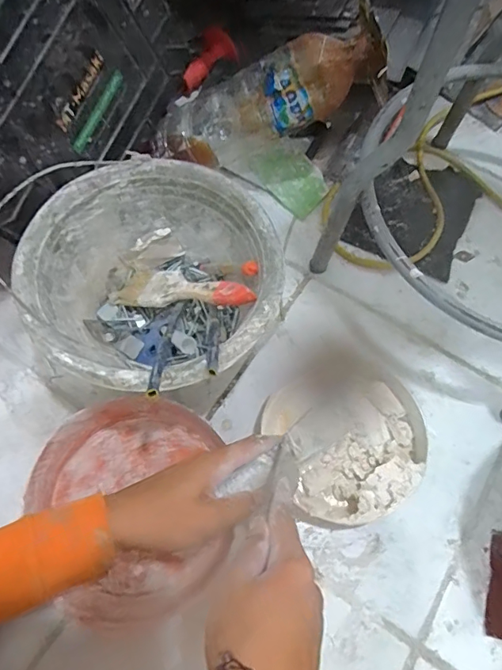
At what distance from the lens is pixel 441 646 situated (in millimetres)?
471

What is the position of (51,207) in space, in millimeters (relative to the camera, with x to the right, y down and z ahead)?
(-200, -128, 479)

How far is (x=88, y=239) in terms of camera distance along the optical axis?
1.750 feet

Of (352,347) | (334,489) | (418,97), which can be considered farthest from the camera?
(352,347)

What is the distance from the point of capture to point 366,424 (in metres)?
0.541

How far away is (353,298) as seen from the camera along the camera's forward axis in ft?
2.074

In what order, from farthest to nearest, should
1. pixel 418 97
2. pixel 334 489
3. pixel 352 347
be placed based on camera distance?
pixel 352 347
pixel 334 489
pixel 418 97

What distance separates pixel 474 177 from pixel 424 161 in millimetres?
77

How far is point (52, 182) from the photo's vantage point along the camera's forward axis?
0.487m

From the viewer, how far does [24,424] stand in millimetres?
544

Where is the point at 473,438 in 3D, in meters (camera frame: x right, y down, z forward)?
(0.259, 0.120, 0.557)

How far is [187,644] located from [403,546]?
0.786ft

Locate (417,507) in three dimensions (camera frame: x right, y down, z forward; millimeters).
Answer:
(181, 187, 518)

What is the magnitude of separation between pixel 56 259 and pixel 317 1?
0.485m

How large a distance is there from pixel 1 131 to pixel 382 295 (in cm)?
46.7

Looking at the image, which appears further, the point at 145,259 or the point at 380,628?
the point at 145,259

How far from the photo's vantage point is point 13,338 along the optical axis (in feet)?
1.912

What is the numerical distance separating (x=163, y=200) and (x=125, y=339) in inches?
6.63

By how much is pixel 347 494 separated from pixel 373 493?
0.120 feet

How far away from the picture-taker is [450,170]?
2.321 ft

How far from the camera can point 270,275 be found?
1.518 feet

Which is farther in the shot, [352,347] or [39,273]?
[352,347]

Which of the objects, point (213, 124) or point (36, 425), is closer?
point (36, 425)
